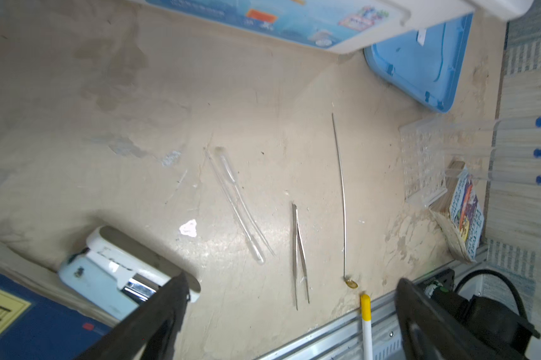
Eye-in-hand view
If the picture were rotated 90 degrees to the right, would the metal tweezers seen at 297,246 sit above or below the blue lid seen at 420,68? above
Suppose a camera move to centre the blue lid seen at 420,68 is too small. Which side of centre will the blue lid seen at 420,68 still be on, left or right? right
